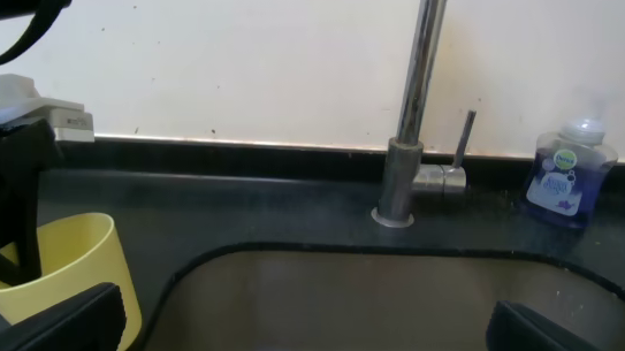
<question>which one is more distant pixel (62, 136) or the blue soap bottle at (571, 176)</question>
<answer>The blue soap bottle at (571, 176) is further.</answer>
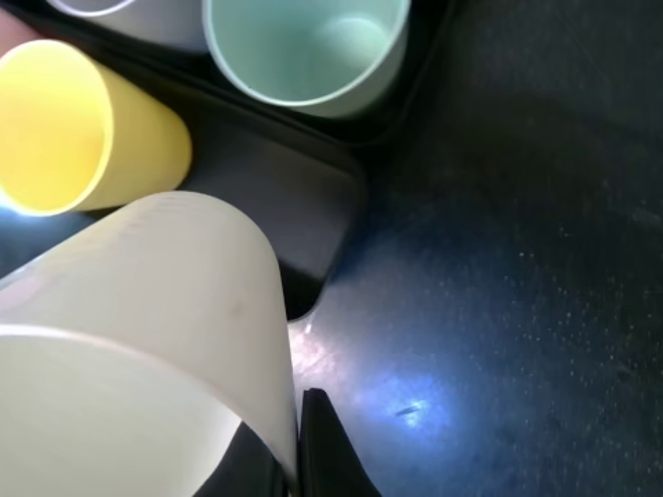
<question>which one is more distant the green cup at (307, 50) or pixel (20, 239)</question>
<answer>Pixel (20, 239) is further.</answer>
